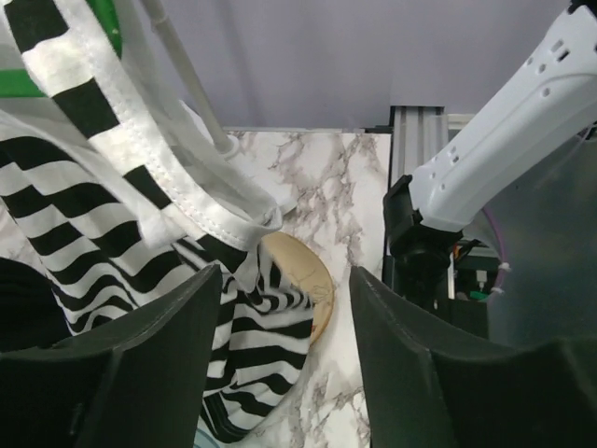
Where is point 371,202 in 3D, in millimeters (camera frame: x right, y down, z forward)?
(110, -41, 567)

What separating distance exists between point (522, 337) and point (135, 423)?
47.8 cm

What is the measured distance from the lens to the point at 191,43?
2.056 feet

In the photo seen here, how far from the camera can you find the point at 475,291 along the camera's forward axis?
0.47 metres

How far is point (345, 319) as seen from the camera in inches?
18.69

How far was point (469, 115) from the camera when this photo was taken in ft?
2.08

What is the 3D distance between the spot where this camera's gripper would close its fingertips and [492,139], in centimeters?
22.5

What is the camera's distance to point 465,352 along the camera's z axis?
6.4 centimetres

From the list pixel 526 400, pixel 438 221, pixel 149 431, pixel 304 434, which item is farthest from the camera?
pixel 304 434

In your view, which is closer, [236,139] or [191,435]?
[191,435]

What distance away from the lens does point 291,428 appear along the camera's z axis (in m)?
0.41

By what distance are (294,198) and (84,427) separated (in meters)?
0.51

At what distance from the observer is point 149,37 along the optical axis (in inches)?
24.36

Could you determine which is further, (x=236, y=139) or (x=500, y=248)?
(x=236, y=139)

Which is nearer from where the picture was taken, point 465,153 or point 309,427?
point 465,153

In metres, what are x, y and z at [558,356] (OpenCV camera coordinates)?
(0.024, 0.012, 0.034)

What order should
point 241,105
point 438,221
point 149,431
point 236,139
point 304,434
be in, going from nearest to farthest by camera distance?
point 149,431
point 438,221
point 304,434
point 236,139
point 241,105

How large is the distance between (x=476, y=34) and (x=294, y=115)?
1.097 feet

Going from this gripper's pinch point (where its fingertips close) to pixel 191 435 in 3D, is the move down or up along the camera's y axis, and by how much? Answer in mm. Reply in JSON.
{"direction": "down", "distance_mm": 43}

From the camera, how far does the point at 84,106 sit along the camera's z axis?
0.15 metres

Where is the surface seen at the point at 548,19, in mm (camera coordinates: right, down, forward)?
(337, -285, 492)

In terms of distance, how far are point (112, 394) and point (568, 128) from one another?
317mm

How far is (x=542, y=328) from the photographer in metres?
0.44

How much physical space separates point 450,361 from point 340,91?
0.66 meters

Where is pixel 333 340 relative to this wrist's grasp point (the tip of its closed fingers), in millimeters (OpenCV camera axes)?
(48, 123, 314)

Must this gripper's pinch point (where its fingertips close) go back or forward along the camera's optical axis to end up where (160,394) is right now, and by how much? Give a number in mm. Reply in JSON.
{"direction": "back", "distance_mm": 65}

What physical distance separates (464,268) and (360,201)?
17.8 centimetres
